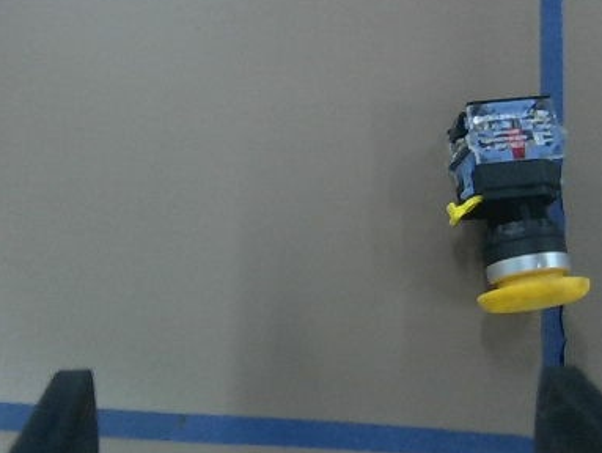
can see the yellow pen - False
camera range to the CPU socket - CPU socket not visible
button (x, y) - (510, 208)
